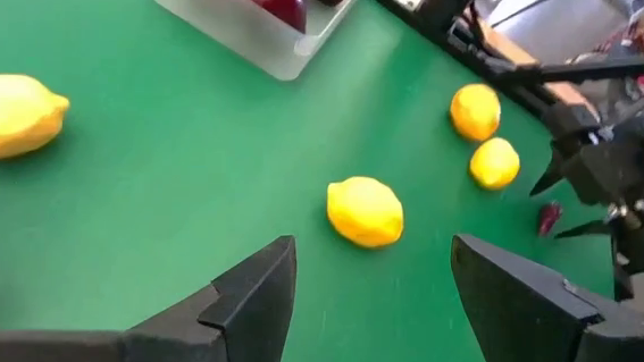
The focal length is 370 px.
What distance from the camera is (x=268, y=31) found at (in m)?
0.351

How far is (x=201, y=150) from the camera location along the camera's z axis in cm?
31.7

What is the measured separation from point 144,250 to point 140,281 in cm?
2.2

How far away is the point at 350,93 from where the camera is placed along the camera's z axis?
0.424 m

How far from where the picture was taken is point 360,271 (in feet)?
1.033

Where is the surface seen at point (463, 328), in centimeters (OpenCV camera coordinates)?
(12.9, 13.4, 32.4)

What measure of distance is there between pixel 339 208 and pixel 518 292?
232mm

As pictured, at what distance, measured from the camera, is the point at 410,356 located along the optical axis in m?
0.293

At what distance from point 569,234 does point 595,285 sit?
8.2 cm

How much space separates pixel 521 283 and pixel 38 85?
0.980 feet

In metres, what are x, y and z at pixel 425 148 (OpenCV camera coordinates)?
(0.121, -0.038, 0.426)

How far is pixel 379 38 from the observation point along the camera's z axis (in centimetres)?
50.2

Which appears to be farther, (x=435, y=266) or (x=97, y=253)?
(x=435, y=266)

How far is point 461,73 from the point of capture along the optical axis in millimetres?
538

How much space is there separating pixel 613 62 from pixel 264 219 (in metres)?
0.512

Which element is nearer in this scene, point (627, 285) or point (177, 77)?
point (177, 77)

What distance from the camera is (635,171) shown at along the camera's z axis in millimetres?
316

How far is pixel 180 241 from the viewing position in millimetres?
273

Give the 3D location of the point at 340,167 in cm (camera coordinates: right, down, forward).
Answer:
(1.8, -1.3, 36.4)

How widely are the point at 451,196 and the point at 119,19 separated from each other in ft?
1.233

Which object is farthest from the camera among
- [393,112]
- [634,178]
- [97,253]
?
[393,112]

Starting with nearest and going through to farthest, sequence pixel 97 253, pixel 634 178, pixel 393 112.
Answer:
1. pixel 97 253
2. pixel 634 178
3. pixel 393 112

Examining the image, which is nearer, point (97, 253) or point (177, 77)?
point (97, 253)
